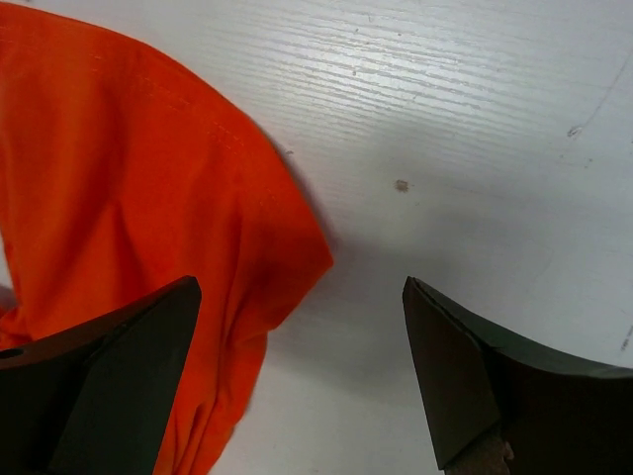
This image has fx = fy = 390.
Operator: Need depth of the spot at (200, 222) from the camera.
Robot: 19.4cm
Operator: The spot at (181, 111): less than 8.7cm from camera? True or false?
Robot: false
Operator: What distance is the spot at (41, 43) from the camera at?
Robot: 18.7cm
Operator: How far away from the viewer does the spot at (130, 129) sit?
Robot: 18.8cm
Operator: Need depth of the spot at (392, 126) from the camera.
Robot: 17.4cm
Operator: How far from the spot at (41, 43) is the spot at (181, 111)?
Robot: 7.9cm
